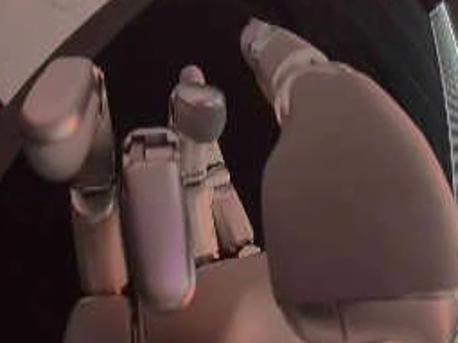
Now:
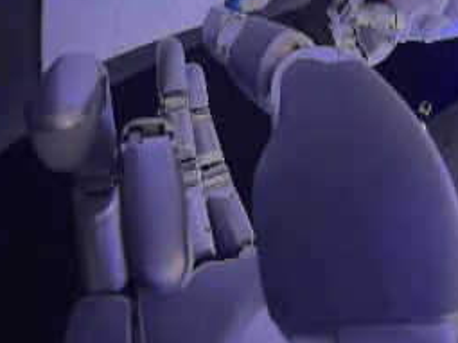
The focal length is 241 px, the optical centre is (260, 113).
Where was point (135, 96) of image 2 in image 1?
[116, 62]
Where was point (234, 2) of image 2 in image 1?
out of view
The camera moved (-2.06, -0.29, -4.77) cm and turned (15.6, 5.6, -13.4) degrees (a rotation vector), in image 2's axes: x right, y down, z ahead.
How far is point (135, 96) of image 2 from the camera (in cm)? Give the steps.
Same point in image 1: (116, 62)
Lens distortion: too large to triangulate
Depth ≈ 29.0 cm
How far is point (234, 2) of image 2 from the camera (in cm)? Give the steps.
Same point in image 1: out of view, so can't triangulate
Depth ≈ 29.7 cm
